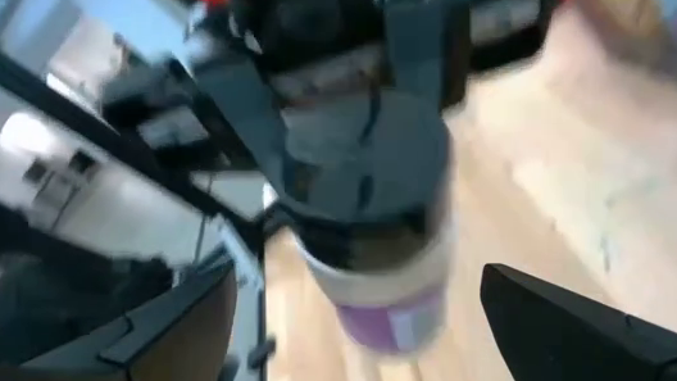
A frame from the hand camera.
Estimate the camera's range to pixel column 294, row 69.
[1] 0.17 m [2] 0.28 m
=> 1
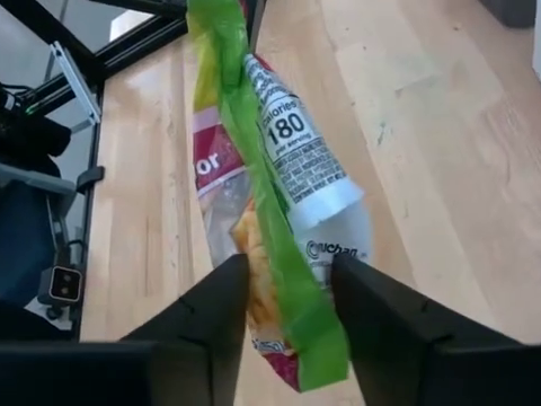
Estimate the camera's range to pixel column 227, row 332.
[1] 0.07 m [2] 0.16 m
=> 1
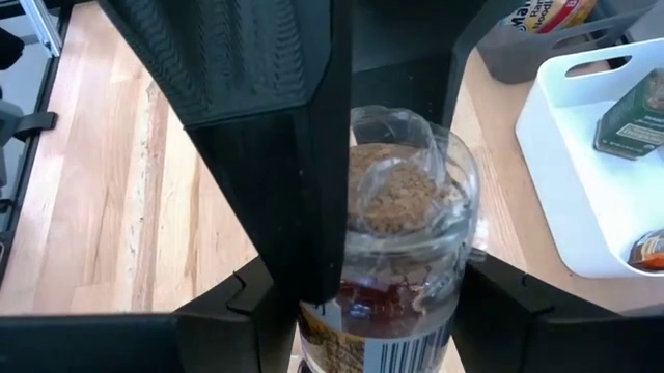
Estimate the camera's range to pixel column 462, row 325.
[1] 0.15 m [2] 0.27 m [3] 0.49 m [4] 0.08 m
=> 4
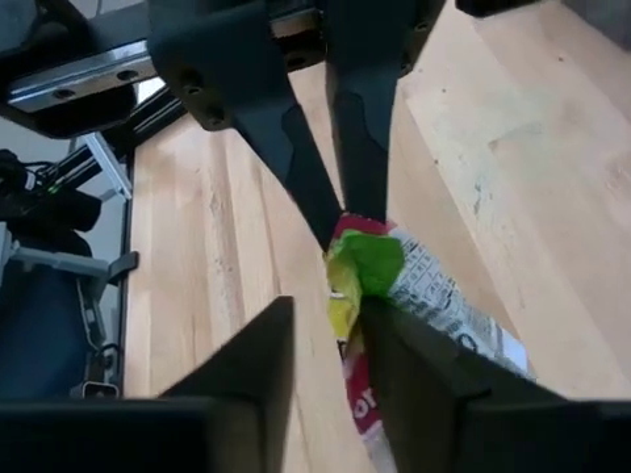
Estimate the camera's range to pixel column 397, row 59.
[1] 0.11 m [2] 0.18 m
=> 1
